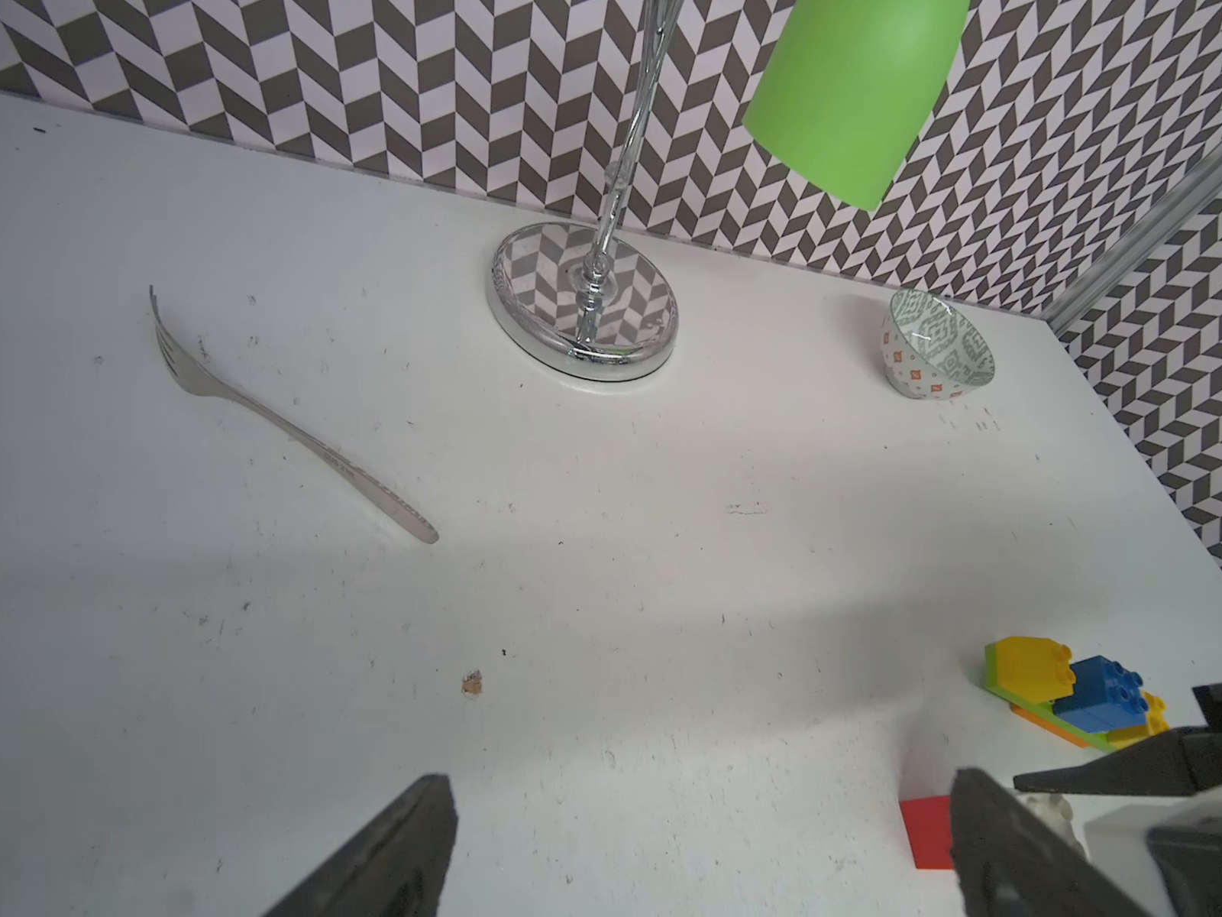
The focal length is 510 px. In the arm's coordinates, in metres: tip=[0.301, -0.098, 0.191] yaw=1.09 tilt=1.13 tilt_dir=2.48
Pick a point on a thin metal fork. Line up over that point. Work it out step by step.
Thin metal fork: at (196, 380)
Spot straight below the gripper: (536, 839)
Gap right in the picture ≈ -0.201 m
Gap up in the picture ≈ 0.183 m
Picture right, in the arm's axes = (cos(yaw), sin(yaw)) = (cos(1.09), sin(1.09)) = (0.462, 0.887)
Picture up, in the arm's axes = (-sin(yaw), cos(yaw)) = (-0.887, 0.462)
Move = gap right × picture right + gap up × picture up = -0.201 × (0.462, 0.887) + 0.183 × (-0.887, 0.462) = (-0.255, -0.094) m
Goal = tip + move = (0.301, -0.098) + (-0.255, -0.094) = (0.046, -0.192) m
Distance to move = √((-0.255)² + (-0.094)²) = 0.272 m
Lined up to begin with (within 0.02 m)? 0.272 ≥ 0.02, so no
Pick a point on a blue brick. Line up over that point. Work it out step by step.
Blue brick: at (1107, 704)
Spot straight below the gripper: (536, 839)
Gap right in the picture ≈ 0.332 m
Gap up in the picture ≈ 0.067 m
Picture right, in the arm's axes = (cos(yaw), sin(yaw)) = (cos(1.09), sin(1.09)) = (0.462, 0.887)
Picture up, in the arm's axes = (-sin(yaw), cos(yaw)) = (-0.887, 0.462)
Move = gap right × picture right + gap up × picture up = 0.332 × (0.462, 0.887) + 0.067 × (-0.887, 0.462) = (0.094, 0.325) m
Goal = tip + move = (0.301, -0.098) + (0.094, 0.325) = (0.395, 0.227) m
Distance to move = √(0.094² + 0.325²) = 0.338 m
Lined up to begin with (within 0.02 m)? 0.338 ≥ 0.02, so no
